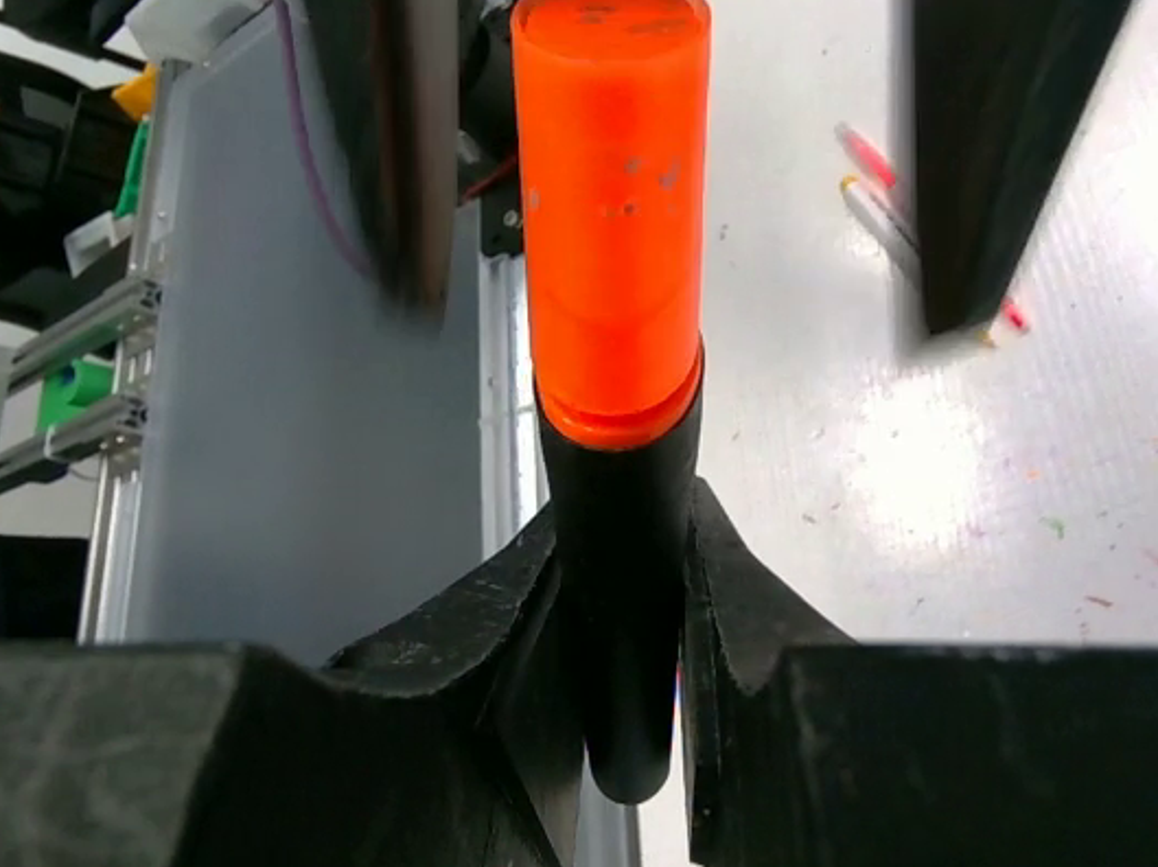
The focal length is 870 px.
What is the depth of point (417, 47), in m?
0.070
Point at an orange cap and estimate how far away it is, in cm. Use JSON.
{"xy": [609, 42], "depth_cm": 6.0}
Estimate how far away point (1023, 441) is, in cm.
35.9
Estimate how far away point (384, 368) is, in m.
0.610
